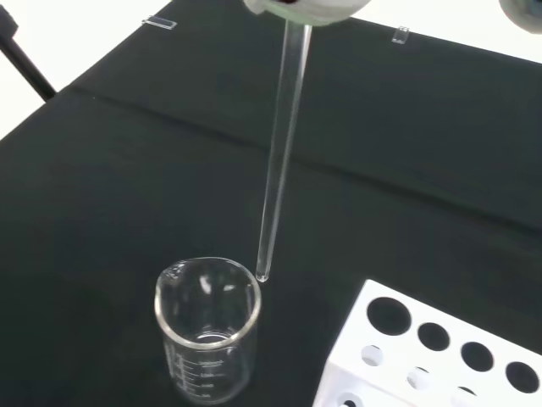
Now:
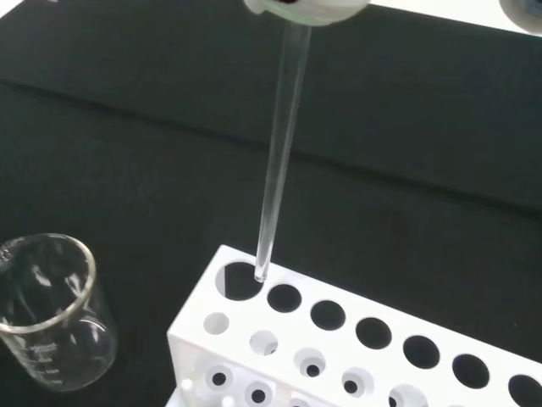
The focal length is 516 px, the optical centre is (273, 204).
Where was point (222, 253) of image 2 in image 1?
[368, 287]
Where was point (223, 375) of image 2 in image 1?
[352, 402]
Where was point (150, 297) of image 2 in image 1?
[279, 320]
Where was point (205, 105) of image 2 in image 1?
[316, 138]
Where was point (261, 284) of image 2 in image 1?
[407, 320]
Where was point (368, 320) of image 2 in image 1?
[514, 365]
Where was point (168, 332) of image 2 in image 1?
[328, 360]
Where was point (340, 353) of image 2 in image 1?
[493, 394]
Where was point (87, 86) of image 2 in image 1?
[206, 114]
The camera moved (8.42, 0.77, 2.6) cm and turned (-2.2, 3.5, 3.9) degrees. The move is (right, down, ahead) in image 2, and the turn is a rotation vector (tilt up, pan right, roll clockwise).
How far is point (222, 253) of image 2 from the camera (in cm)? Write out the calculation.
Match in image 1: (368, 287)
Lens distortion: small
With the camera's turn undone = (368, 287) rotated by (2.2, -3.5, -3.9) degrees = (340, 261)
Parallax in x = 340 - 222 = 118 px
Pixels from centre = 340 - 273 = 67 px
Depth = (focal length * move right - pixels from centre * move ahead) / parallax = (516 * 8.42 - 67 * 2.6) / 118 = (4344.72 - 174.2) / 118 = 4170.52 / 118 = 35.3 cm
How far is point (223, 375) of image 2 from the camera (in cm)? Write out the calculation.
Match in image 1: (352, 402)
Lens distortion: small
With the camera's turn undone = (352, 402) rotated by (2.2, -3.5, -3.9) degrees = (331, 373)
Parallax in x = 331 - 223 = 108 px
Pixels from centre = 331 - 273 = 58 px
Depth = (focal length * move right - pixels from centre * move ahead) / parallax = (516 * 8.42 - 58 * 2.6) / 108 = (4344.72 - 150.8) / 108 = 4193.92 / 108 = 38.8 cm
